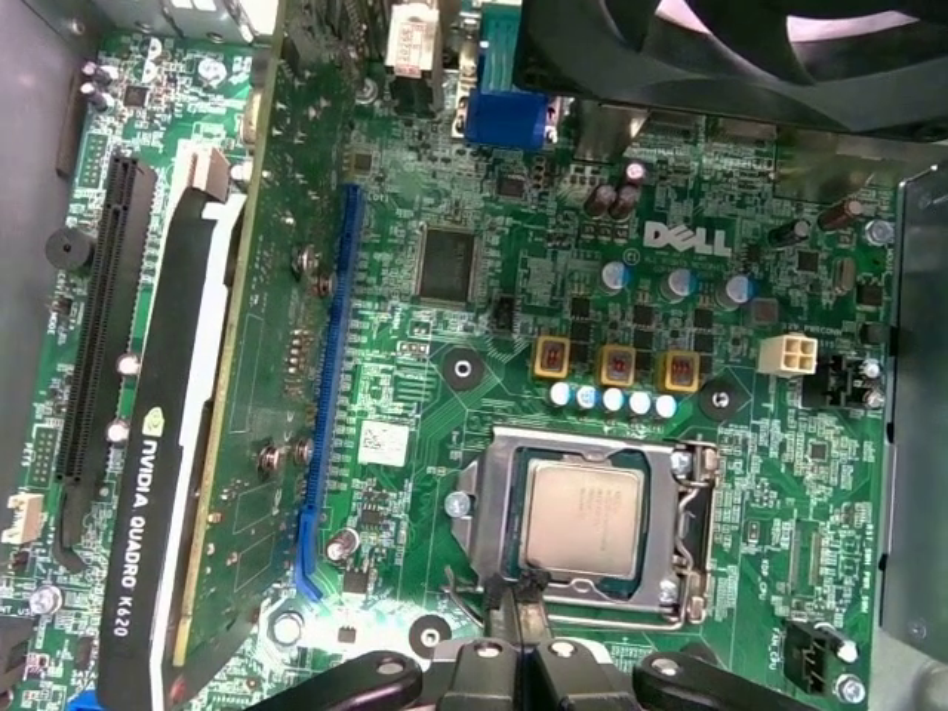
the cpu near (585, 513) width estimate ... 3 cm.
farther one between the green motherboard near (402, 341) and the black graphics card near (150, 491) ... The green motherboard.
spatial distance the cpu near (585, 513) to the black graphics card near (150, 491) ... 11 cm.
estimated depth of the cpu near (585, 513) ... 16 cm.
